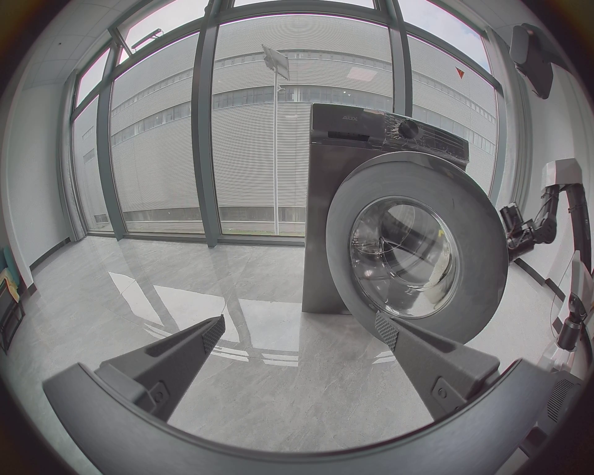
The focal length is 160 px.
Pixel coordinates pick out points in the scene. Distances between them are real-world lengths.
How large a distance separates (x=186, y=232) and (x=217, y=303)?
1.000 meters

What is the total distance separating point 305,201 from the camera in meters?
1.238

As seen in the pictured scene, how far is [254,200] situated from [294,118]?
27.10 inches

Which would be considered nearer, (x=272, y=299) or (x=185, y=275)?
(x=272, y=299)

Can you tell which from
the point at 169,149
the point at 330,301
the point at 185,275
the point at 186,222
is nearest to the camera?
the point at 330,301

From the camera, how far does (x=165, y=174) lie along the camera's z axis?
1.147 metres

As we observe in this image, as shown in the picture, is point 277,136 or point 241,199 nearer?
point 277,136

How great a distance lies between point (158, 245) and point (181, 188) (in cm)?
62.0

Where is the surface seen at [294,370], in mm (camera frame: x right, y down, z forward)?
(-5, 487, 486)

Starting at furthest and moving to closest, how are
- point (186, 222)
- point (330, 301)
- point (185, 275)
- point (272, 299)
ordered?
point (186, 222), point (185, 275), point (272, 299), point (330, 301)

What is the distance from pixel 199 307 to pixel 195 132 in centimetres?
114.2

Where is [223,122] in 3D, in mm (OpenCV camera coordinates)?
(-551, -867, 988)

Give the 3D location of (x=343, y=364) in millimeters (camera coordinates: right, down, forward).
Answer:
(179, 483, 502)

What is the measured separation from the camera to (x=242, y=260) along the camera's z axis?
113.1 centimetres

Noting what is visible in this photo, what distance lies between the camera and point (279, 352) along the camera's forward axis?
1.803 ft

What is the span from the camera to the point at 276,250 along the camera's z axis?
1287 millimetres

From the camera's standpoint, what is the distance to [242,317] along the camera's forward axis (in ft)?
2.284

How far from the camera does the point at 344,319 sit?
2.286 ft

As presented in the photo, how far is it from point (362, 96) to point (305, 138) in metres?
0.527

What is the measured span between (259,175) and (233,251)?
63.4 centimetres

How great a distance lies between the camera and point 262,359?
52.0 centimetres

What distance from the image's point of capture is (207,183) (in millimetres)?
1120

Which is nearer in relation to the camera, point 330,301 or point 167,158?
point 330,301
